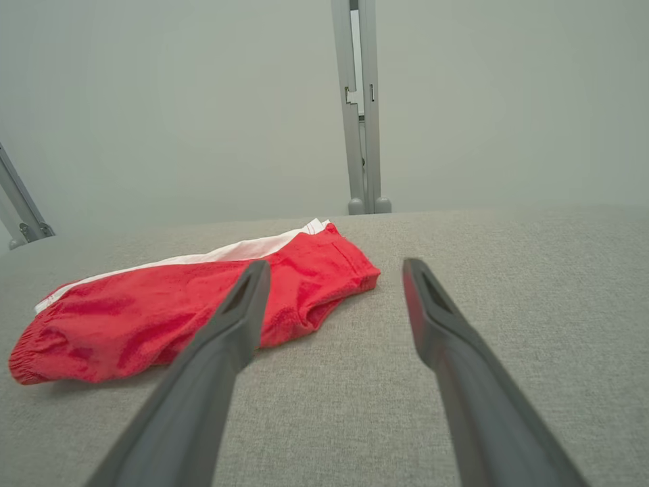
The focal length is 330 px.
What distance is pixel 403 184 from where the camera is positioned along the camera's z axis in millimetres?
817

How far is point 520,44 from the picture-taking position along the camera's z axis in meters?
0.633

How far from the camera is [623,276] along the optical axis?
30.3cm

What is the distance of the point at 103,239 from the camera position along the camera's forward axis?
1.714ft

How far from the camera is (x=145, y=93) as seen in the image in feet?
2.588

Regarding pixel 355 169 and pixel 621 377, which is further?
pixel 355 169

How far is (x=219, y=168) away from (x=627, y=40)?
90.1cm

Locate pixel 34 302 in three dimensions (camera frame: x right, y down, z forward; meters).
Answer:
(-0.342, 0.069, 0.383)

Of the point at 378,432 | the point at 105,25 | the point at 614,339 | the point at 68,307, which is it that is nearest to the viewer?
the point at 378,432

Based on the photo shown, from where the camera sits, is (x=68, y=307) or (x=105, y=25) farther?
(x=105, y=25)

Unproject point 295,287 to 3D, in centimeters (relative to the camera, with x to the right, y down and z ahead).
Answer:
(-2.5, 3.9, 29.1)

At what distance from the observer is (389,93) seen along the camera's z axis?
71.9 cm

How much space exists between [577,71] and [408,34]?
0.339m

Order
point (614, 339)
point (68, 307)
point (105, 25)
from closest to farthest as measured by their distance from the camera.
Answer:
point (614, 339) < point (68, 307) < point (105, 25)

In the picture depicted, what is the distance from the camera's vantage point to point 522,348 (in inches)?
9.76

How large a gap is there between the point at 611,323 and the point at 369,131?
2.012ft

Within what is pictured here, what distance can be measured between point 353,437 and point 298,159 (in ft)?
2.292

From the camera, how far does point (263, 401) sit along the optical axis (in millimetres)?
237

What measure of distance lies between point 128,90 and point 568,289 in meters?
0.945

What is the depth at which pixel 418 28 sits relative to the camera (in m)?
0.649

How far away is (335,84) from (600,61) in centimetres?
52.0

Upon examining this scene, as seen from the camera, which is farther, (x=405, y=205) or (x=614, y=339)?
(x=405, y=205)

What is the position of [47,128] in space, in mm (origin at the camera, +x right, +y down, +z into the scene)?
(-741, -309, 869)
